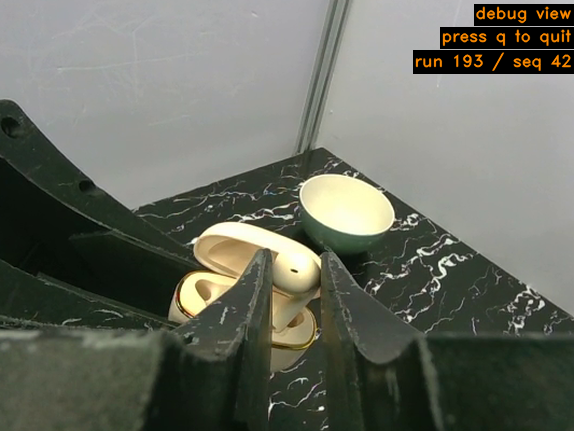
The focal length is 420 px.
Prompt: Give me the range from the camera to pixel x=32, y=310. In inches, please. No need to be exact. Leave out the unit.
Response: 5

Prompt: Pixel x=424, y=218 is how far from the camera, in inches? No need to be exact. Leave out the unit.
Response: 32

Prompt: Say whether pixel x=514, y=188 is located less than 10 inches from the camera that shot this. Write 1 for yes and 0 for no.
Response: 0

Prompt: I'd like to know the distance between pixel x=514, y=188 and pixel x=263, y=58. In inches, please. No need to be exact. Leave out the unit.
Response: 19

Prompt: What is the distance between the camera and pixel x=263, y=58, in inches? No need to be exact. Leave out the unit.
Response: 29

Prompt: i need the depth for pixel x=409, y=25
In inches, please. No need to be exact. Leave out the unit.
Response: 27

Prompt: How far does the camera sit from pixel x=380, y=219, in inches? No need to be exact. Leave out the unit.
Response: 27

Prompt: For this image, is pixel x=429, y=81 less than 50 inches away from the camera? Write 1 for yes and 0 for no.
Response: 1

